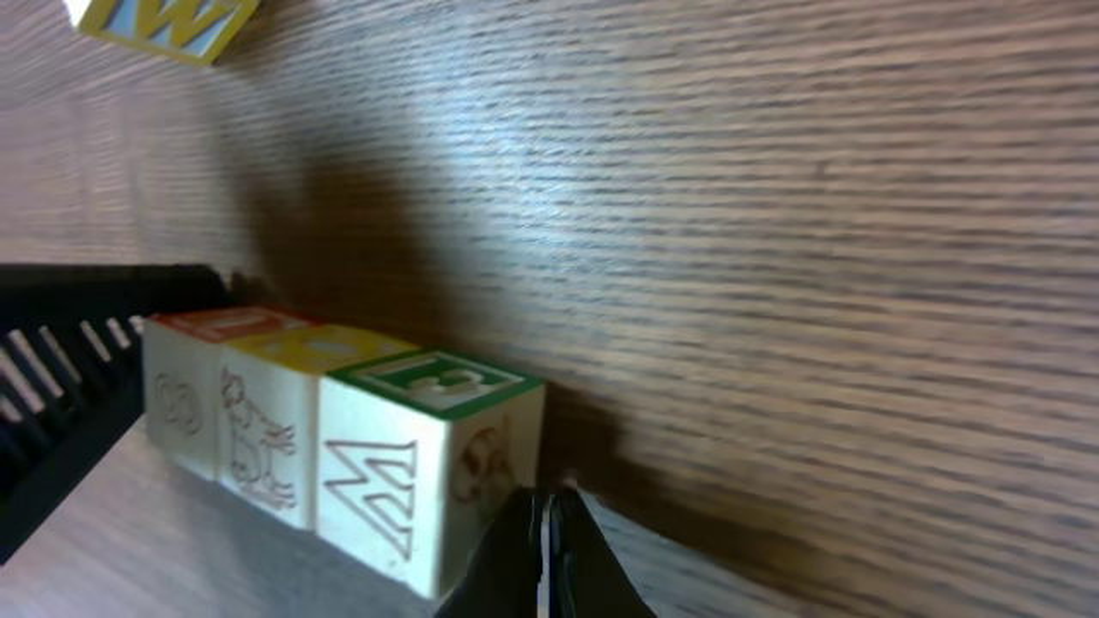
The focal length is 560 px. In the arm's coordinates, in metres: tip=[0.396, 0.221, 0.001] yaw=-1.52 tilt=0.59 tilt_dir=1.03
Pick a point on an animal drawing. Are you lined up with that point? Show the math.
Animal drawing: pixel (261, 436)
Where the gripper would land: (570, 490)
Gap right in the picture ≈ -0.048 m
Gap up in the picture ≈ 0.009 m
Picture right, in the arm's axes = (cos(yaw), sin(yaw)) = (cos(-1.52), sin(-1.52)) = (0.051, -0.999)
Picture up, in the arm's axes = (-sin(yaw), cos(yaw)) = (0.999, 0.051)
Move = gap right · picture right + gap up · picture up = -0.048 · (0.051, -0.999) + 0.009 · (0.999, 0.051) = (0.007, 0.048) m
New position = tip + move = (0.396, 0.221) + (0.007, 0.048) = (0.403, 0.269) m
Distance to move = √(0.007² + 0.048²) = 0.049 m
Lined up (within 0.02 m)? 0.049 ≥ 0.02, so no
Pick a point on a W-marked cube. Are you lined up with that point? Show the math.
W-marked cube: pixel (181, 28)
Where the gripper would land: (570, 490)
Gap right in the picture ≈ -0.098 m
Gap up in the picture ≈ 0.095 m
Picture right, in the arm's axes = (cos(yaw), sin(yaw)) = (cos(-1.52), sin(-1.52)) = (0.051, -0.999)
Picture up, in the arm's axes = (-sin(yaw), cos(yaw)) = (0.999, 0.051)
Move = gap right · picture right + gap up · picture up = -0.098 · (0.051, -0.999) + 0.095 · (0.999, 0.051) = (0.090, 0.103) m
New position = tip + move = (0.396, 0.221) + (0.090, 0.103) = (0.486, 0.324) m
Distance to move = √(0.090² + 0.103²) = 0.137 m
Lined up (within 0.02 m)? 0.137 ≥ 0.02, so no
